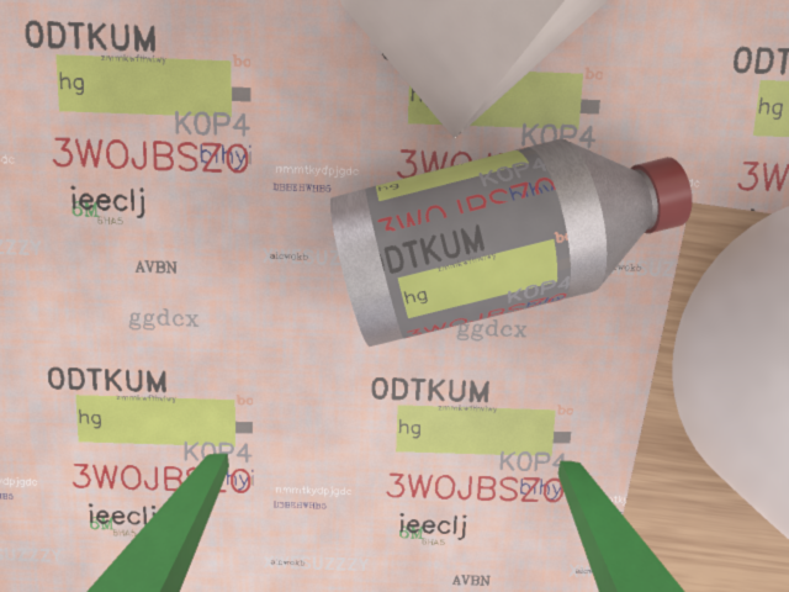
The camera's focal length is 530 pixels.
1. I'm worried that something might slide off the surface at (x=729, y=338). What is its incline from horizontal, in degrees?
88 deg
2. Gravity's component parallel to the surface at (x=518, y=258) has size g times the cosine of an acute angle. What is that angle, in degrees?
78 deg
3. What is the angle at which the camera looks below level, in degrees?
81 deg
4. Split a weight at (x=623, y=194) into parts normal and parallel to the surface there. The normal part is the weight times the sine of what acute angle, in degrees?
52 deg
